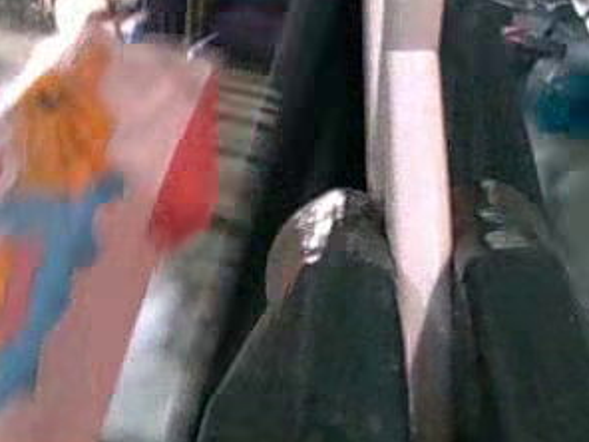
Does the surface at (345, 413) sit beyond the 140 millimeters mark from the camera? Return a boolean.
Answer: False
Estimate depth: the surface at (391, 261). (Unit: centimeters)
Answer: Around 8 centimeters.
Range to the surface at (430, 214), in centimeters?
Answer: 8 centimeters from the camera.
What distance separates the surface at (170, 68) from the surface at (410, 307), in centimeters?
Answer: It comes to 76 centimeters.
